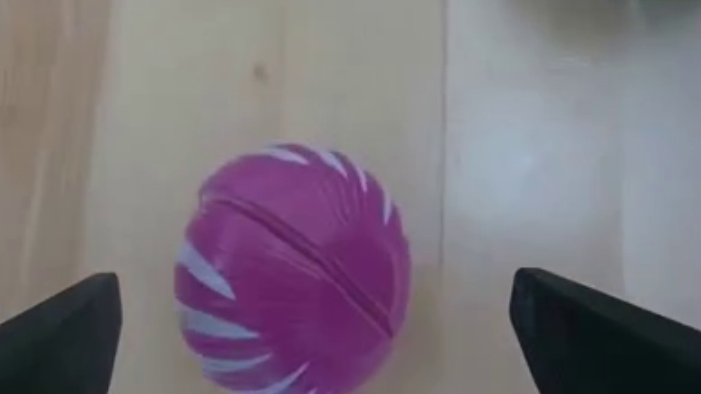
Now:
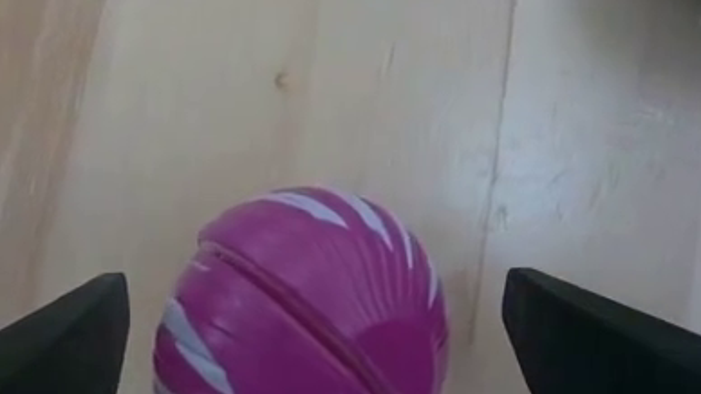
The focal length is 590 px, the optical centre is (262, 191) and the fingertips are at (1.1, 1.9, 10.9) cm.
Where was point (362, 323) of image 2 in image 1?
[330, 236]
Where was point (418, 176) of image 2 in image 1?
[380, 140]
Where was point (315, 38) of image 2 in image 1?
[284, 34]
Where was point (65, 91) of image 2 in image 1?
[84, 103]
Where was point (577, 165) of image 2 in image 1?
[513, 118]
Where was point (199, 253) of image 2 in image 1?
[201, 204]
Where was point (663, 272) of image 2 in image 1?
[594, 218]
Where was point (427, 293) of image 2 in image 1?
[382, 212]
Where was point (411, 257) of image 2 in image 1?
[364, 184]
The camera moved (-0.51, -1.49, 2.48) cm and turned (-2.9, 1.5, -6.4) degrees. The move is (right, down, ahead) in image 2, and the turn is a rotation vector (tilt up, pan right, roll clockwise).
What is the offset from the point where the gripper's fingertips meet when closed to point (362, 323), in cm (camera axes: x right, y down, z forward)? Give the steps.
Match in image 1: (330, 236)
Lens distortion: small
With the camera's turn undone = (330, 236) rotated by (2.9, -1.5, 6.4) degrees = (311, 212)
Shift in y = 212 - 323 = -111 px
Pixels from centre = 212 - 191 = 21 px
Depth = (focal length × move down - pixels from centre × move ahead) / shift = (590 × (-1.49) - 21 × 2.48) / (-111) = (-879.1 - 52.08) / (-111) = -931.18 / (-111) = 8.4 cm
Right of the camera = (x - centre x) × depth / focal length = (362 - 262) × 8.4 / 590 = 1.4 cm
Down from the camera = (y - centre y) × depth / focal length = (323 - 191) × 8.4 / 590 = 1.9 cm
Offset = (right, down, depth) - fingertips = (1.4, 1.9, 8.4) - (1.1, 1.9, 10.9) = (0.3, 0.0, -2.5) cm
Would closing now pinch that exact spot? yes
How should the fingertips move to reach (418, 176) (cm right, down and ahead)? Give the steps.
Match in image 1: (380, 140)
Lens distortion: small
With the camera's turn undone = (380, 140) rotated by (2.9, -1.5, 6.4) degrees = (371, 123)
Shift in y = 123 - 176 = -53 px
Pixels from centre = 123 - 191 = -68 px
Depth = (focal length × move down - pixels from centre × move ahead) / shift = (590 × (-1.49) - (-68) × 2.48) / (-53) = (-879.1 - (-168.64)) / (-53) = -710.46 / (-53) = 13.4 cm
Right of the camera = (x - centre x) × depth / focal length = (418 - 262) × 13.4 / 590 = 3.5 cm
Down from the camera = (y - centre y) × depth / focal length = (176 - 191) × 13.4 / 590 = -0.3 cm
Offset = (right, down, depth) - fingertips = (3.5, -0.3, 13.4) - (1.1, 1.9, 10.9) = (2.4, -2.2, 2.5) cm
Would closing now pinch that exact spot? no
